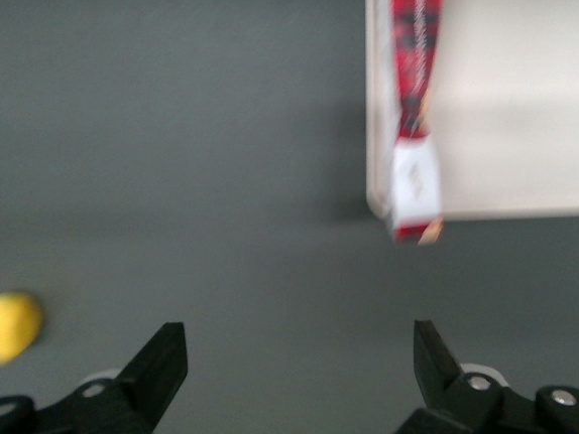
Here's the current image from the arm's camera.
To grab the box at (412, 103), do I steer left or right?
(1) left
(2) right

(2)

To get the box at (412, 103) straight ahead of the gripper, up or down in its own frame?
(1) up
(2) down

(1)

